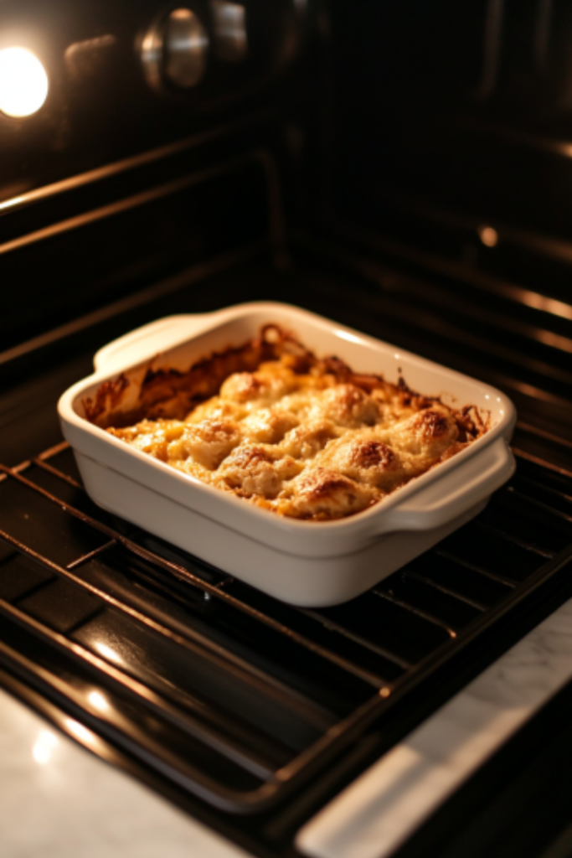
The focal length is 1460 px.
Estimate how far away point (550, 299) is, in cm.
103.1
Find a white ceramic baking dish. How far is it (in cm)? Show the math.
Position in the image: (260, 529)
Edges: (62, 426), (487, 498)
Size in the image = √((487 − 62)² + (498 − 426)²) = 431 px
Real size ≈ 23.6 cm
Distance = focal length × real size / size in the image = 1460 × 23.6 / 431 = 79.9 cm
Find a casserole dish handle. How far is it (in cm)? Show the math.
Position in the image: (454, 491)
Edges: (378, 532), (512, 455)
Size in the image = √((512 − 378)² + (532 − 455)²) = 155 px
Real size ≈ 8.3 cm
Distance = focal length × real size / size in the image = 1460 × 8.3 / 155 = 78.2 cm
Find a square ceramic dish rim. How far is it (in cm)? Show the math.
Position in the image: (234, 504)
Edges: (62, 398), (501, 484)
Size in the image = √((501 − 62)² + (484 − 398)²) = 447 px
Real size ≈ 24.6 cm
Distance = focal length × real size / size in the image = 1460 × 24.6 / 447 = 80.3 cm
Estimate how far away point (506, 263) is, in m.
1.056
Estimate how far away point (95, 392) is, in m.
0.871
